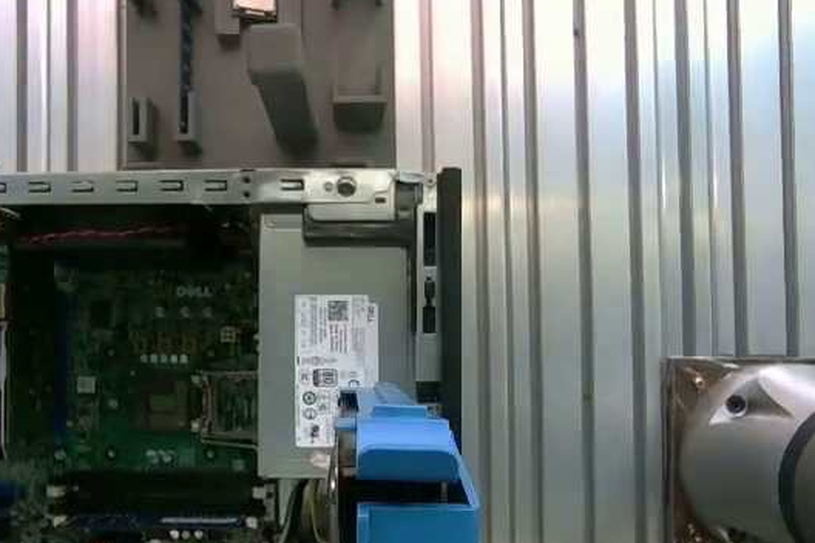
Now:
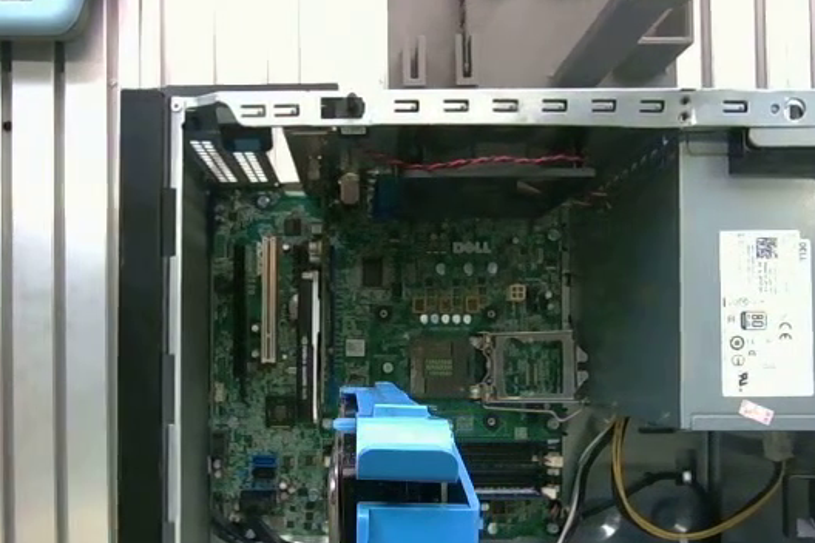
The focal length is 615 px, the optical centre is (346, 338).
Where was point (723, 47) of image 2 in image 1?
[443, 99]
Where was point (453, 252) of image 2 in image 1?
[176, 295]
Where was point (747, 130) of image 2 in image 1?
[306, 205]
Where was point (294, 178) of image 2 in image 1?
hidden
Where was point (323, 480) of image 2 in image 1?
[55, 508]
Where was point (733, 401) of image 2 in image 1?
[306, 451]
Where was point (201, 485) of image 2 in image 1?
out of view
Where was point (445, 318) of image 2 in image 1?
[163, 358]
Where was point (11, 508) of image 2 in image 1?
out of view
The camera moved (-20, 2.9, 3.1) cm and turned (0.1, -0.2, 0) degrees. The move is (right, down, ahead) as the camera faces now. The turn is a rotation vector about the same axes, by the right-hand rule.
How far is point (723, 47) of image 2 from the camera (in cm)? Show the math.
In image 1: (443, 99)
Lens distortion: small
With the camera's turn undone = (443, 99) rotated by (-0.1, 0.2, 0) degrees = (445, 100)
Disparity in x = 445 − 723 = -278 px
Pixels from centre = 445 − 346 = 99 px
Depth = (focal length × move right − pixels from centre × move ahead) / disparity = (615 × (-20) − 99 × 3.1) / (-278) = (-12300 − 306.9) / (-278) = -12606.9 / (-278) = 45.3 cm
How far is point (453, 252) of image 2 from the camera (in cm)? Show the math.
In image 1: (176, 295)
Lens distortion: small
With the camera's turn undone = (176, 295) rotated by (-0.1, 0.2, 0) degrees = (178, 296)
Disparity in x = 178 − 453 = -275 px
Pixels from centre = 178 − 346 = -168 px
Depth = (focal length × move right − pixels from centre × move ahead) / disparity = (615 × (-20) − (-168) × 3.1) / (-275) = (-12300 − (-520.8)) / (-275) = -11779.2 / (-275) = 42.8 cm
